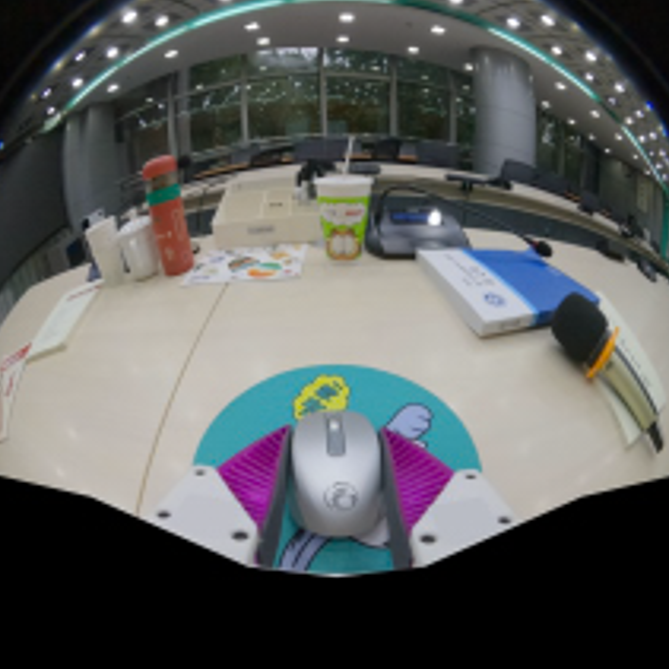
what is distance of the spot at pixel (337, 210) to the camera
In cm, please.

37.3 centimeters from the camera.

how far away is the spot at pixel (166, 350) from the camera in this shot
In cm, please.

The depth is 28.7 centimeters.

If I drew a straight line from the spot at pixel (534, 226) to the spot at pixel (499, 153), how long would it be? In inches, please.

Around 44.1 inches.

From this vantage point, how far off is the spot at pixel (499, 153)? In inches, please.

It's 103.5 inches away.

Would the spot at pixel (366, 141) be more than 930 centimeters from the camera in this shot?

no

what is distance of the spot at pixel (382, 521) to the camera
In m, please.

Somewhere near 0.149 meters.

